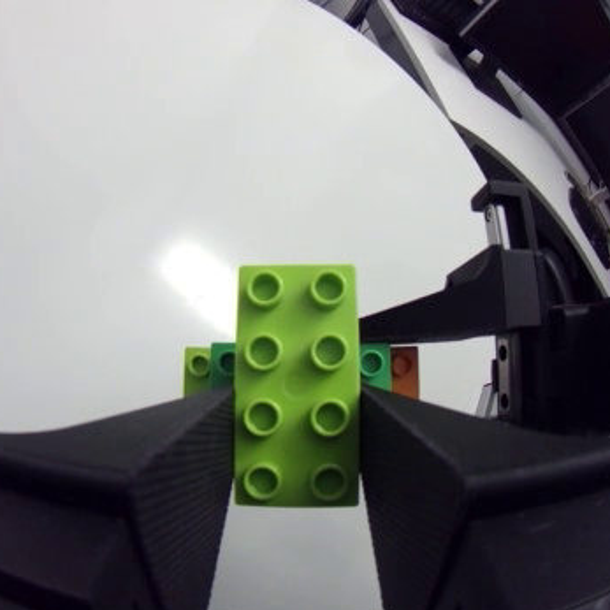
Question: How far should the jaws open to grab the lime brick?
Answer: 3.0cm

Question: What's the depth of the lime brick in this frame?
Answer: 9.5cm

